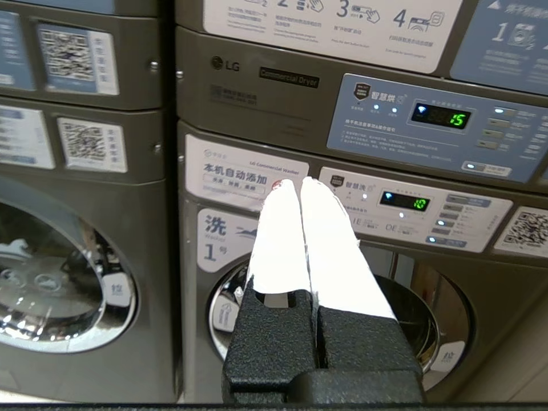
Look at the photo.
The picture puts the spot at pixel (148, 323) at a depth of 0.882 metres.
From the viewpoint of this photo, the spot at pixel (87, 366) is 0.984 metres away.
Along the camera's viewing axis, the spot at pixel (150, 285) is 0.804 metres out.
The spot at pixel (399, 204) lies at a distance from the spot at pixel (435, 188) of about 0.055 metres.
From where the picture was taken, the spot at pixel (252, 71) is about 0.476 metres away.
In camera coordinates, the spot at pixel (435, 188) has a depth of 0.537 metres.
